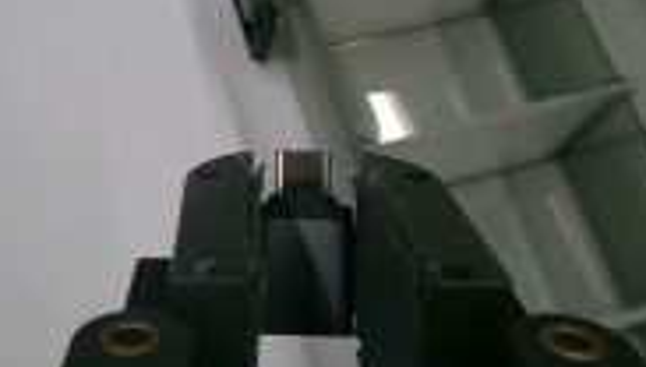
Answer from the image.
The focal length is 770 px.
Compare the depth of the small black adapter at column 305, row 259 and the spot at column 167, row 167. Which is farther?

spot at column 167, row 167

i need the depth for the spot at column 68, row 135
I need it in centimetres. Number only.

20.2

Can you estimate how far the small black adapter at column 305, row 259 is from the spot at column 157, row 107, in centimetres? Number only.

12.8

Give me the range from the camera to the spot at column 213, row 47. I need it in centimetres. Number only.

21.8

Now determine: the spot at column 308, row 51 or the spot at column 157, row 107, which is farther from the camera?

spot at column 157, row 107

